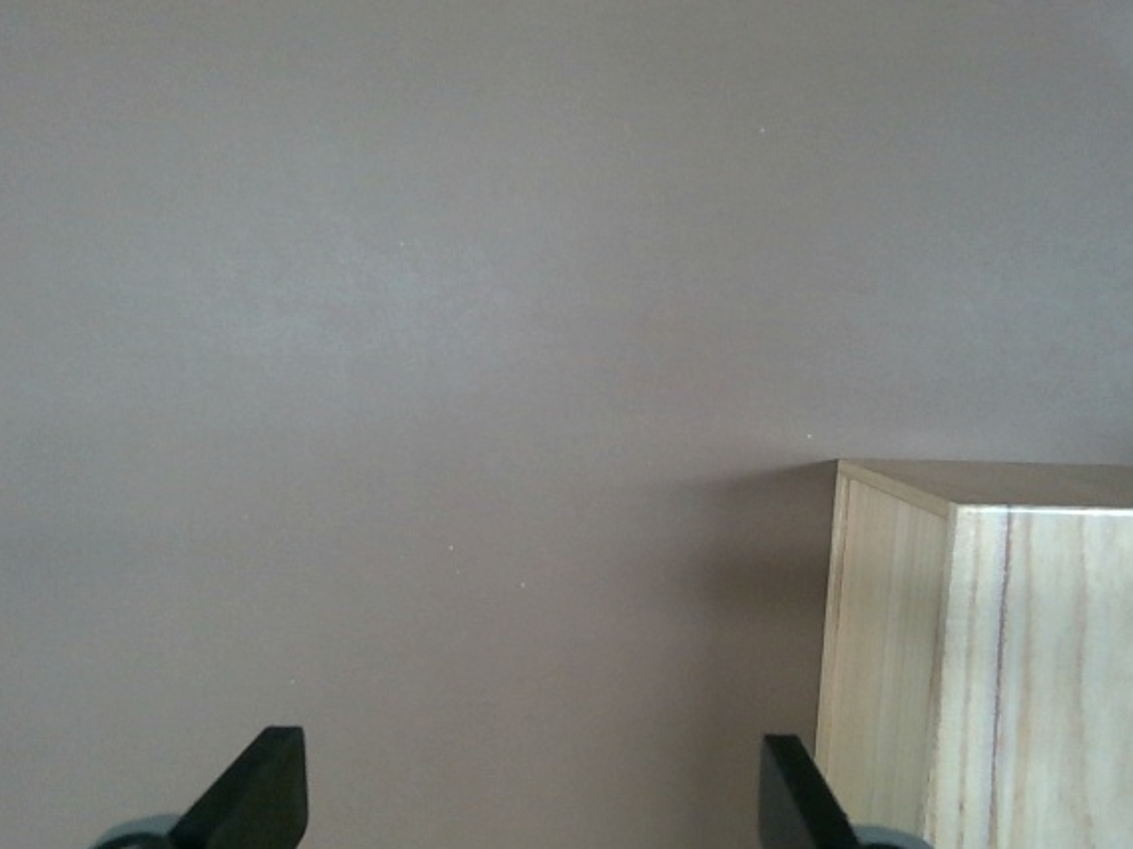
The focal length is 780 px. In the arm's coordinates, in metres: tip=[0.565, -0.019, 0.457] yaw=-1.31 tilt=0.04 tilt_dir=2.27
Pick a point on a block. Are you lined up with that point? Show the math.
Block: at (1018, 678)
Going straight down, the gripper lands at: (589, 504)
Gap right in the picture ≈ 0.238 m
Gap up in the picture ≈ -0.074 m
Picture right, in the arm's axes = (cos(yaw), sin(yaw)) = (cos(-1.31), sin(-1.31)) = (0.258, -0.966)
Picture up, in the arm's axes = (-sin(yaw), cos(yaw)) = (0.966, 0.258)
Move = gap right * picture right + gap up * picture up = 0.238 * (0.258, -0.966) + (-0.074) * (0.966, 0.258) = (-0.010, -0.249) m
Target = tip + move = (0.565, -0.019) + (-0.010, -0.249) = (0.555, -0.268) m
Distance to move = sqrt((-0.010)^2 + (-0.249)^2) = 0.249 m
Lined up (within 0.02 m)? 0.249 >= 0.02, so no
